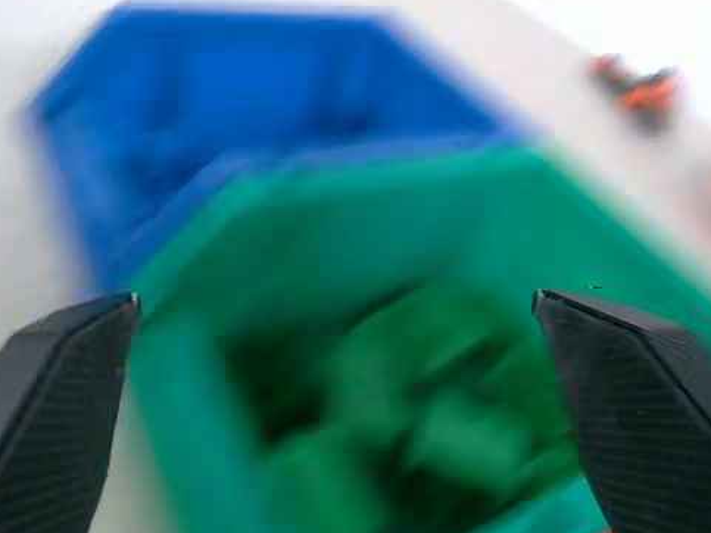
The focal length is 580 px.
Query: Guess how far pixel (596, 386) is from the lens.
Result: Looks like 0.09 metres.
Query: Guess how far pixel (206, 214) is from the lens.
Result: Looks like 0.16 metres.
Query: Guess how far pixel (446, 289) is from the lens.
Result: Looks like 0.25 metres.
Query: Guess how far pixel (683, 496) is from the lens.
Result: Looks like 0.07 metres.
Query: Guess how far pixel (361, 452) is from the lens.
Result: Looks like 0.17 metres.
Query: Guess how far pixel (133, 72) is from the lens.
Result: Looks like 0.25 metres.
